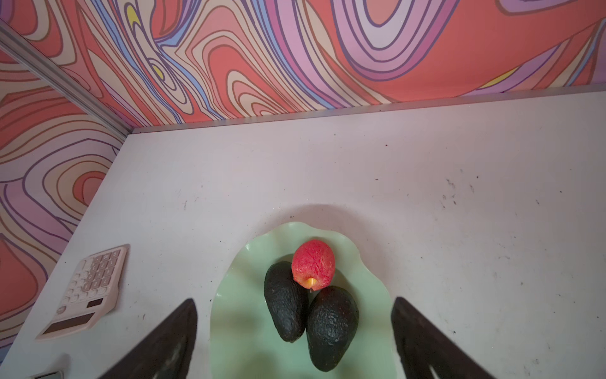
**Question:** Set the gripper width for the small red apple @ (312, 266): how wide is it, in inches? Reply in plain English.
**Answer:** The small red apple @ (312, 266) is roughly 2.1 inches across.

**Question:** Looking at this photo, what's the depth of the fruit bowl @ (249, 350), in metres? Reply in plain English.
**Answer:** In this image, the depth of the fruit bowl @ (249, 350) is roughly 0.289 metres.

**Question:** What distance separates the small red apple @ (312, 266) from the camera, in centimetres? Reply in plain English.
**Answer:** The distance from the camera to the small red apple @ (312, 266) is 25.6 centimetres.

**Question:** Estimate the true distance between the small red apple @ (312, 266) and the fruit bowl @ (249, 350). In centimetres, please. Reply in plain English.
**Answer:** Straight-line distance, the small red apple @ (312, 266) to the fruit bowl @ (249, 350): 14.8 centimetres.

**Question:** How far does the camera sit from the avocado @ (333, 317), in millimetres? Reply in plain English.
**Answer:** The depth of the avocado @ (333, 317) is 243 millimetres.

